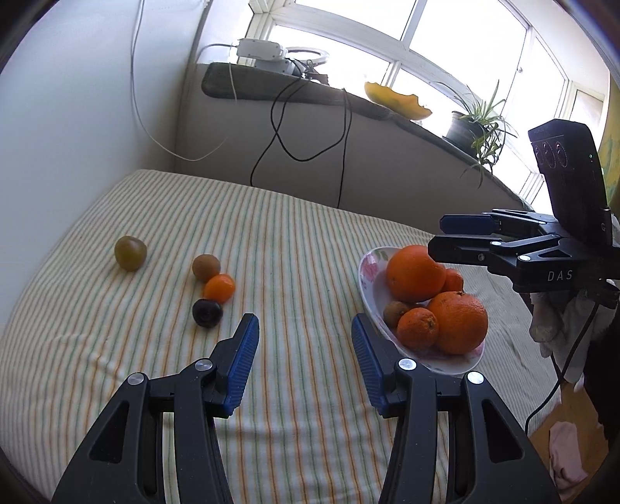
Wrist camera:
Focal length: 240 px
Query: How far into the scene is the loose dark plum at (x=207, y=313), counting from the camera? No need to be exact. Write numbers in words.
Result: Seventeen centimetres.
Query: Does the point at (x=349, y=321) or the point at (x=472, y=142) sit farther from the camera?
Result: The point at (x=472, y=142).
Query: For the point at (x=313, y=293) and the point at (x=212, y=208), whose distance to the camera is larger?
Result: The point at (x=212, y=208).
Query: From this vantage point, how far off is the point at (x=438, y=292)? No need to be exact. Write numbers in words.
Result: Twenty-three centimetres.
